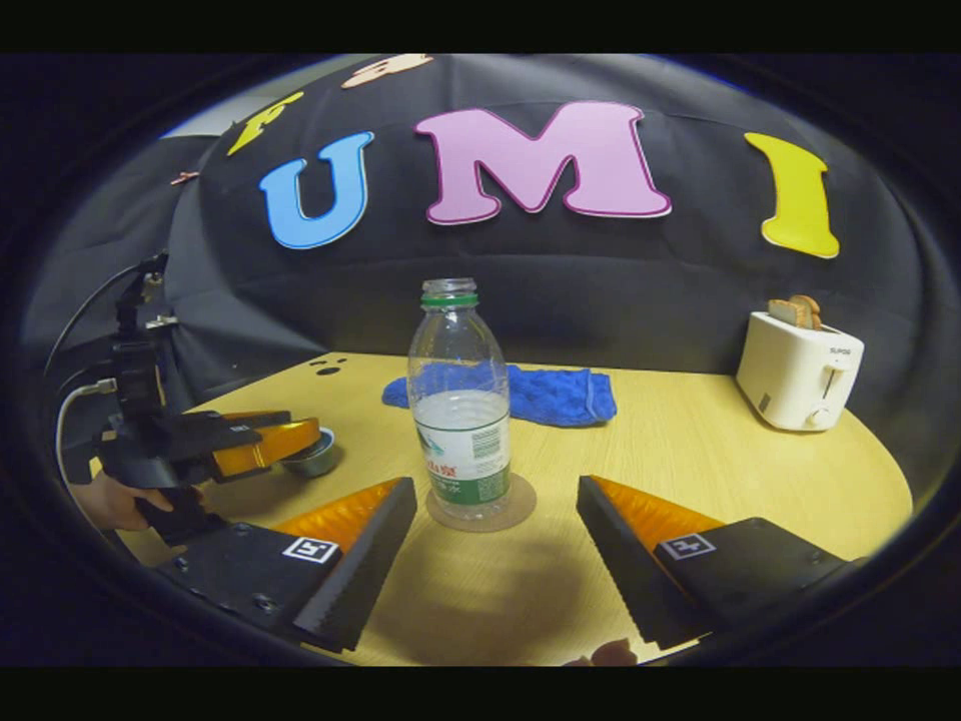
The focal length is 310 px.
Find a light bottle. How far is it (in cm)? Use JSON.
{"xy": [457, 401], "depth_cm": 17.9}
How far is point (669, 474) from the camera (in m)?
0.26
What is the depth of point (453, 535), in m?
0.22
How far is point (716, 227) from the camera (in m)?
0.31
